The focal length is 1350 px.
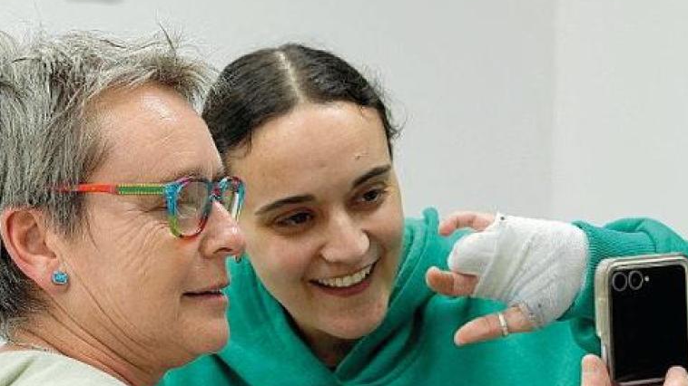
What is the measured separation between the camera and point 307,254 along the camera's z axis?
1701mm

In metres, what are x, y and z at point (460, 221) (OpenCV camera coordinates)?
(0.14, 0.04, 1.67)

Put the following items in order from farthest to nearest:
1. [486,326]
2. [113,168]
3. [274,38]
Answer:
[274,38]
[486,326]
[113,168]

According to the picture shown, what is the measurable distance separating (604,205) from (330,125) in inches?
81.4

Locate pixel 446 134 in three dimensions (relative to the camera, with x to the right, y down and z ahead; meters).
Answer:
(0.27, -0.15, 3.56)

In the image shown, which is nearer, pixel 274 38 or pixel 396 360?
pixel 396 360

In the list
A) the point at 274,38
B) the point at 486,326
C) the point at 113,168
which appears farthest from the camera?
the point at 274,38

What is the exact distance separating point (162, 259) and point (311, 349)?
0.57 m

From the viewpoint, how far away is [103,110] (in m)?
1.23

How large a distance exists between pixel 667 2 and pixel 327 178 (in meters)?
2.02

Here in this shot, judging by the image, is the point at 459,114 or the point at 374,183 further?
the point at 459,114

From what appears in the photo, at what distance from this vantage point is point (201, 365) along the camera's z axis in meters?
1.78

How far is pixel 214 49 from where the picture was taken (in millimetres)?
3039

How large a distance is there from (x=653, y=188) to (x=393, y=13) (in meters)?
0.81

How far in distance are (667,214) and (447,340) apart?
181 centimetres

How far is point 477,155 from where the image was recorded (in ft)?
11.9

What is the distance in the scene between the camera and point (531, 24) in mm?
3678

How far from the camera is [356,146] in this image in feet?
5.49

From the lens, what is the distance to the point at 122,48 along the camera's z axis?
129 cm

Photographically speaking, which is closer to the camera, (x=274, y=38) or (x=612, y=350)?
(x=612, y=350)

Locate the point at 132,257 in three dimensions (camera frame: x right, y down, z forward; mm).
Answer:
(-196, 60, 1244)

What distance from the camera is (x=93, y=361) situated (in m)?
1.25

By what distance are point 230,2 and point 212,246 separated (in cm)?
188
